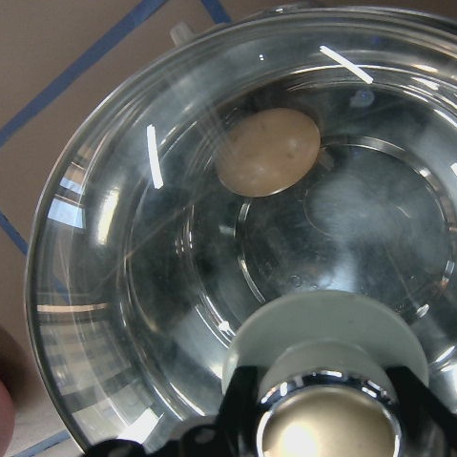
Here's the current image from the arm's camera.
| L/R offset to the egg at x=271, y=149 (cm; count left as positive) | 2.2 |
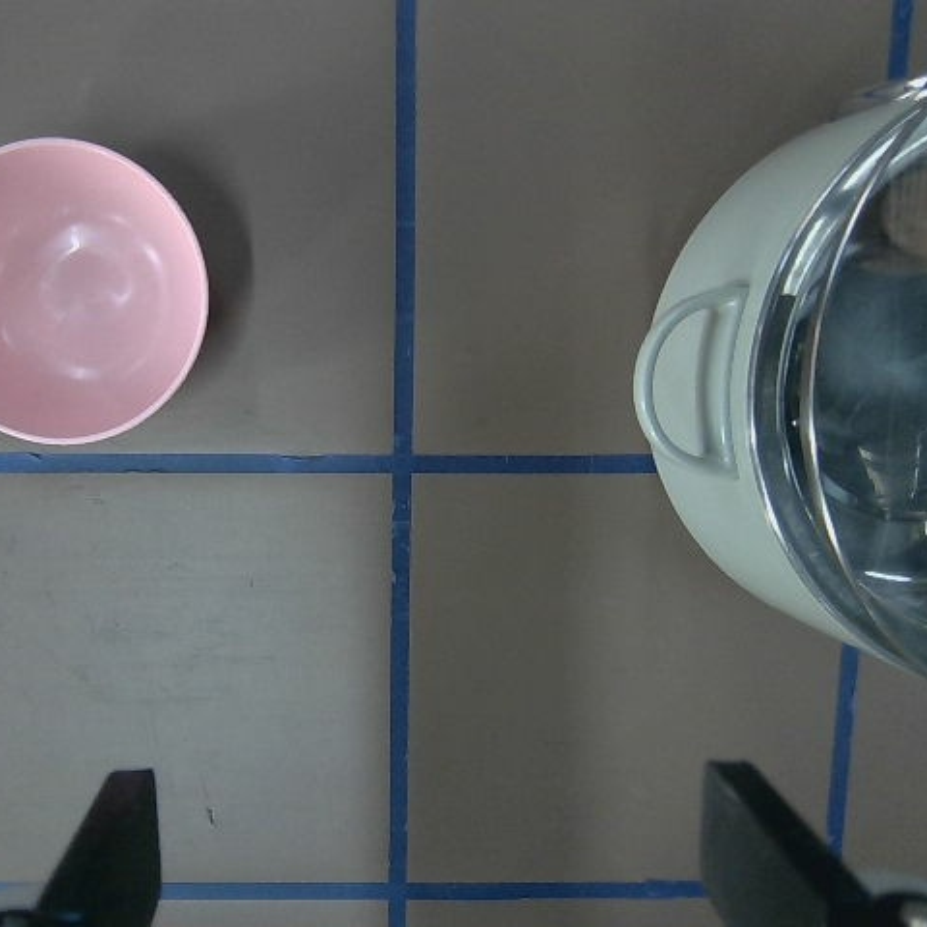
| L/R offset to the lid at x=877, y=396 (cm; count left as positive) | -23.2 |
